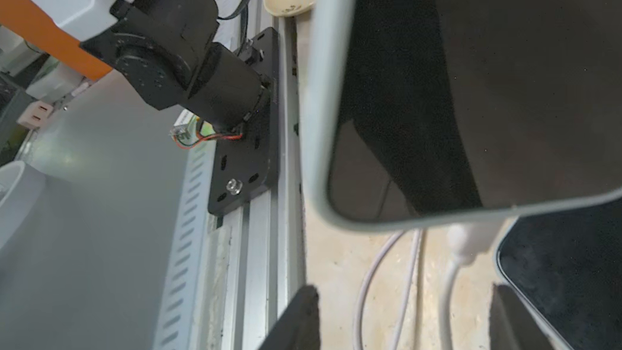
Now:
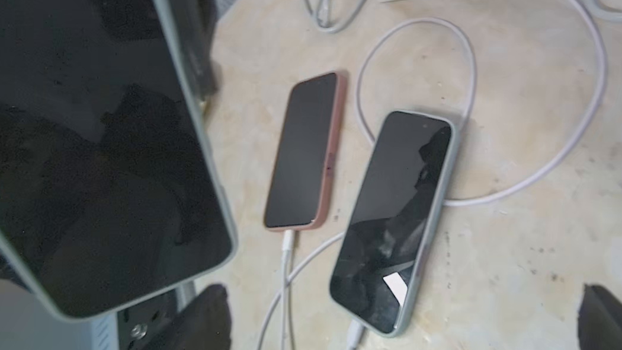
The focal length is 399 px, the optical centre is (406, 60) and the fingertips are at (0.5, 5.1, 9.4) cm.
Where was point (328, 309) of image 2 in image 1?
[481, 277]
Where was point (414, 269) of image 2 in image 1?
out of view
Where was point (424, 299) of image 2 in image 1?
out of view
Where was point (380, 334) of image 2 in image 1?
out of view
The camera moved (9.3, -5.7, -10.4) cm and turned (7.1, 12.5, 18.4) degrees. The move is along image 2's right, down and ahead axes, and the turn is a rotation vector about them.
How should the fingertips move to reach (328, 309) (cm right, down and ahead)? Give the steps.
In image 1: (481, 277)
Lens distortion: small
With the camera's turn undone = (481, 277) rotated by (-7.1, -12.5, -18.4) degrees = (472, 312)
Shift in x = 472 − 328 = 144 px
Pixels from centre = 472 − 406 = 66 px
Depth = (focal length × move right − pixels from centre × move ahead) / shift = (399 × 9.3 − 66 × (-10.4)) / 144 = (3710.7 − (-686.4)) / 144 = 4397.1 / 144 = 30.5 cm
Right of the camera ≈ -6.0 cm
Down from the camera ≈ 17.6 cm
Offset = (right, down, depth) − fingertips = (-6.0, 17.6, 30.5) − (0.5, 5.1, 9.4) = (-6.5, 12.5, 21.1) cm
Would closing now pinch that exact spot? no
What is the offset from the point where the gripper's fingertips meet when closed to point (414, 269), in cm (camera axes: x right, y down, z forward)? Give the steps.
In image 1: out of view, so can't triangulate
Depth by eye ≈ 27.7 cm
Right of the camera ≈ 0.5 cm
Down from the camera ≈ 13.5 cm
Offset = (right, down, depth) − fingertips = (0.5, 13.5, 27.7) − (0.5, 5.1, 9.4) = (0.0, 8.4, 18.3) cm
Would closing now pinch that exact spot? no
